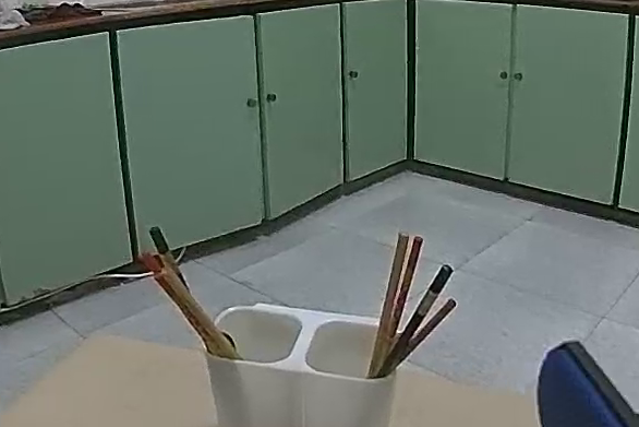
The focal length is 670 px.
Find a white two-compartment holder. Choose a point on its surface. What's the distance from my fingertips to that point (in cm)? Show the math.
Where the fingertips would meet: at (271, 351), depth ≈ 12.9 cm
White two-compartment holder: at (296, 386), depth ≈ 48.6 cm
Forward = object depth − fingertip depth = 48.6 − 12.9 = 35.7 cm
Right of the fingertips ≈ 2.2 cm
Down from the fingertips ≈ 12.8 cm
Distance = √(forward² + right² + down²) = √(35.7² + 2.2² + 12.8²) = 38.0 cm
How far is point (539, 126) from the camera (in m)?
2.346
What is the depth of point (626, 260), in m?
1.898
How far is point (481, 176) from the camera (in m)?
2.592
